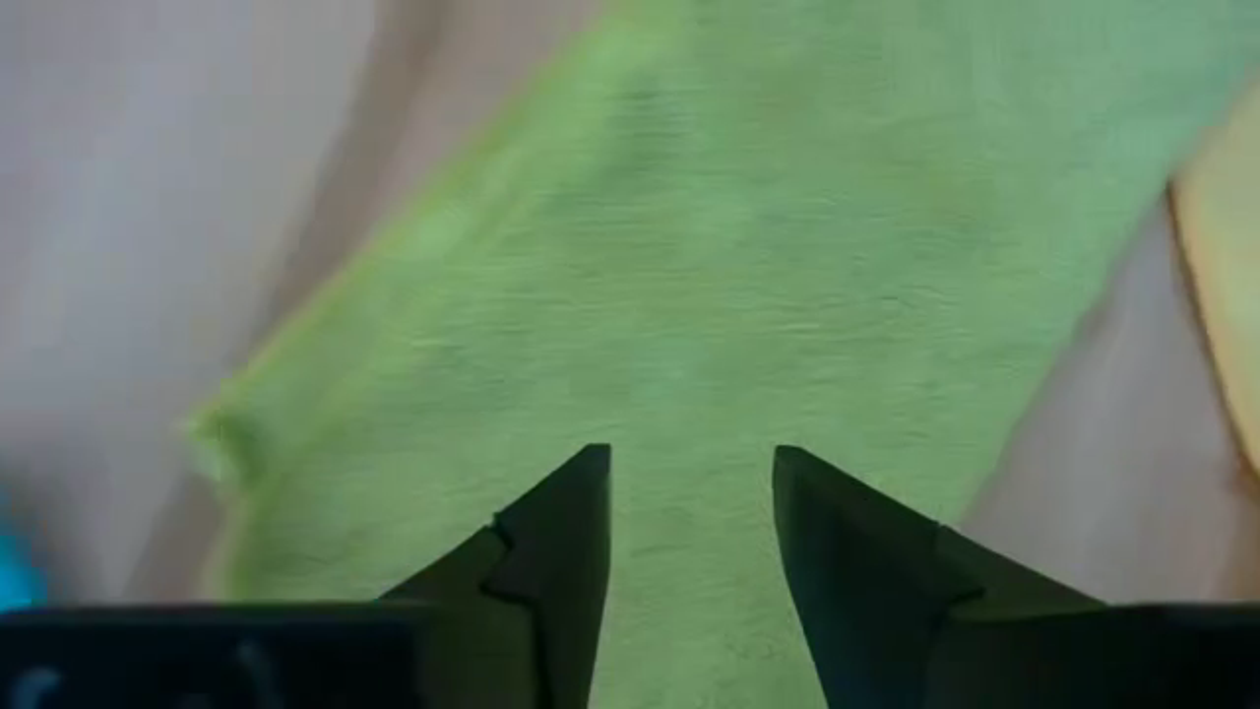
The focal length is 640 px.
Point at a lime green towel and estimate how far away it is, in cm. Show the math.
Pixel: (762, 247)
Opposite edges: (500, 122), (982, 473)
Size in pixels = √((982 - 500)² + (473 - 122)²) = 596 px
Physical size ≈ 15.6 cm
Depth = focal length · physical size / size in pixels = 640 · 15.6 / 596 = 16.8 cm
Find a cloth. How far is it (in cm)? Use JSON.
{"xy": [1213, 188], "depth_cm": 19.1}
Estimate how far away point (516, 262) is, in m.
0.151
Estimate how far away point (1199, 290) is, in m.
0.189
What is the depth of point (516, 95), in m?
0.154
